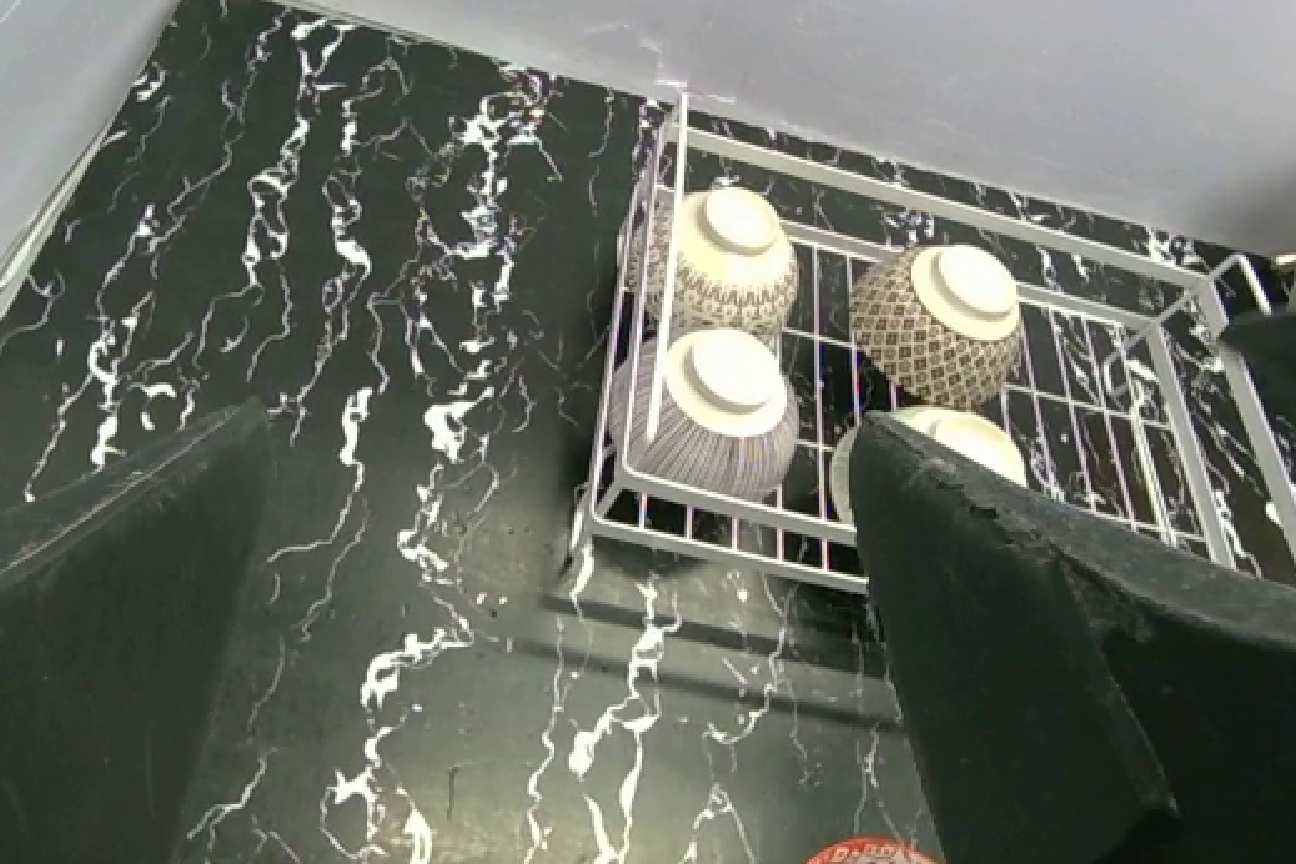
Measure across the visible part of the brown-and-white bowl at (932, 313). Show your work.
Actual size ≈ 10.1 cm
Opposite edges: (852, 327), (1020, 327)
Size in pixels = 1020 - 852 = 168 px
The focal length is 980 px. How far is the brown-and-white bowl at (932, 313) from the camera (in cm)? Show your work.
Distance = focal length * actual size / size in pixels = 980 * 10.1 / 168 = 58.9 cm
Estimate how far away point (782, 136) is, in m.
0.82
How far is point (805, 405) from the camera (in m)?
0.65
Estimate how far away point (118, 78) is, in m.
0.68
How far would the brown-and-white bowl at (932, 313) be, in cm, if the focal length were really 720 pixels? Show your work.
Distance = focal length * actual size / size in pixels = 720 * 10.1 / 168 = 43.3 cm
